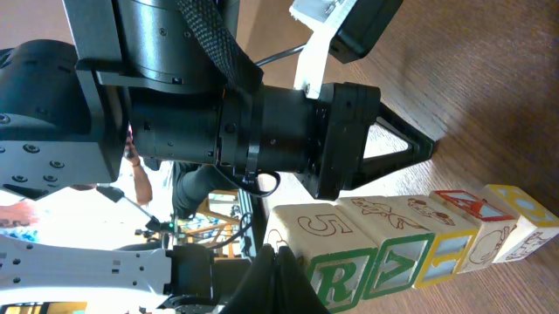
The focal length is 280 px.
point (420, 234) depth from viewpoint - 112 millimetres
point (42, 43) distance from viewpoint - 161 millimetres
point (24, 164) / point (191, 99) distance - 90 millimetres
